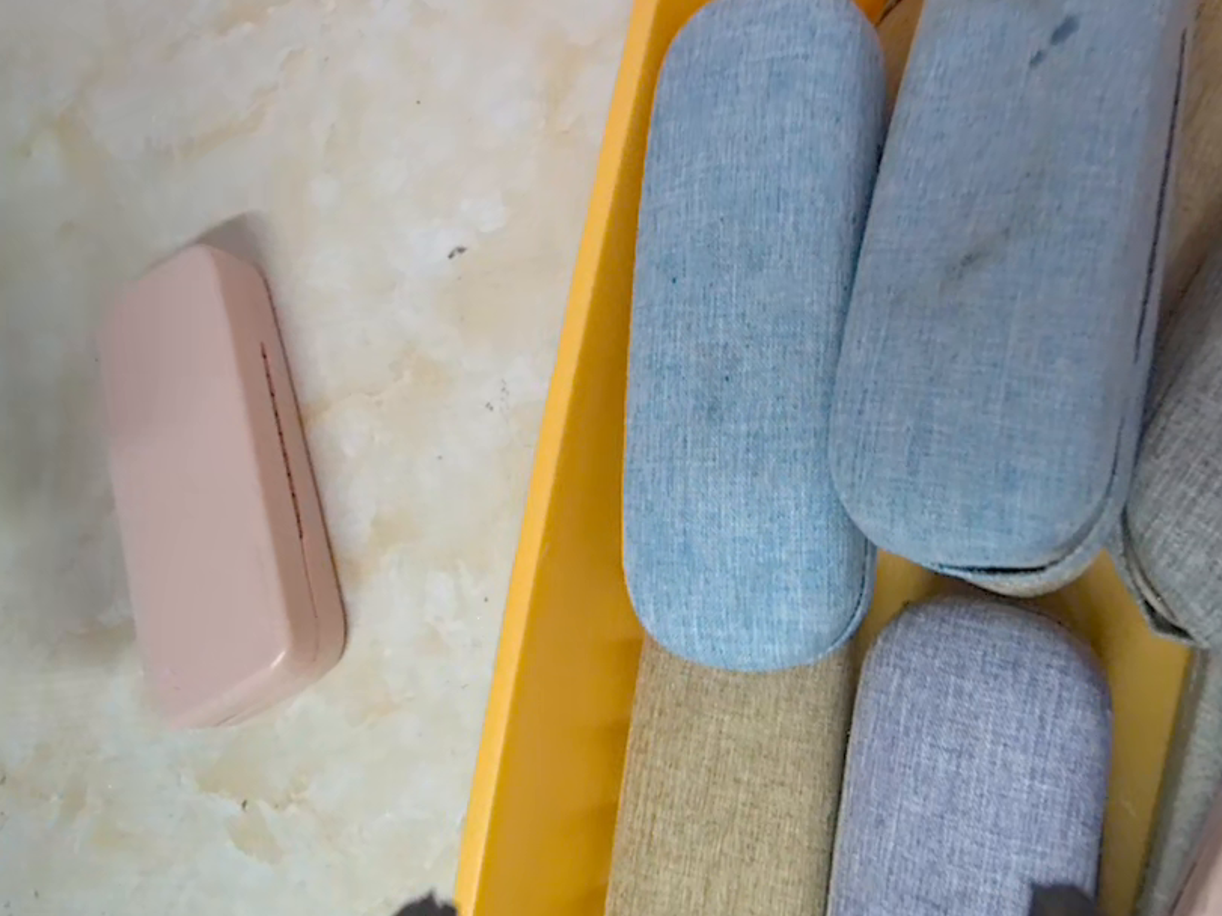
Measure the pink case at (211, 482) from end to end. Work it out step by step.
Physical size ~ 17.2 cm
Edge pixels: (167, 261), (257, 711)
Size in pixels = sqrt((257 - 167)**2 + (711 - 261)**2) = 459 px
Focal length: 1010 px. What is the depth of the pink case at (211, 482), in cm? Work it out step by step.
Depth = focal length * physical size / size in pixels = 1010 * 17.2 / 459 = 37.8 cm
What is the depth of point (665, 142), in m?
0.262
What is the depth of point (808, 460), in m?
0.237
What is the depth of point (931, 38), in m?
0.246
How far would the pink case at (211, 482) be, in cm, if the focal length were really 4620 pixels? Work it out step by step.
Depth = focal length * physical size / size in pixels = 4620 * 17.2 / 459 = 173.1 cm
